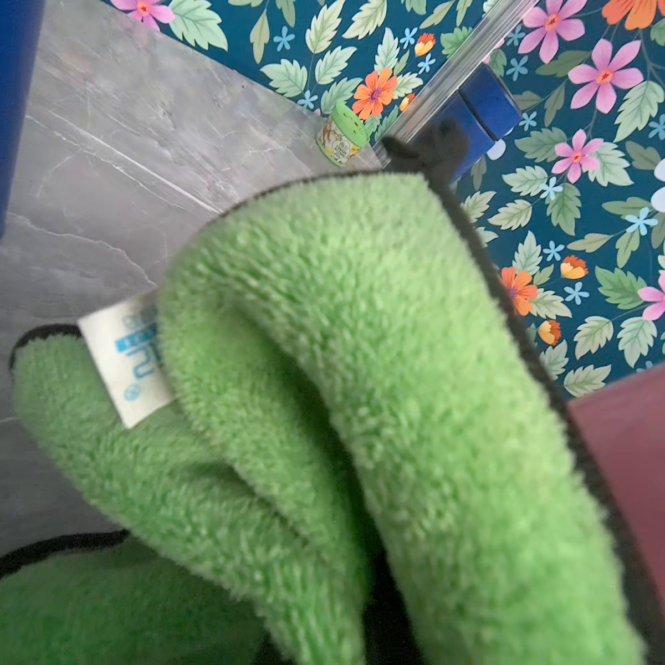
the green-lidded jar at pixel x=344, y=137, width ~0.071 m
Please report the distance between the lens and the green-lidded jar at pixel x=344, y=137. ~0.532 m
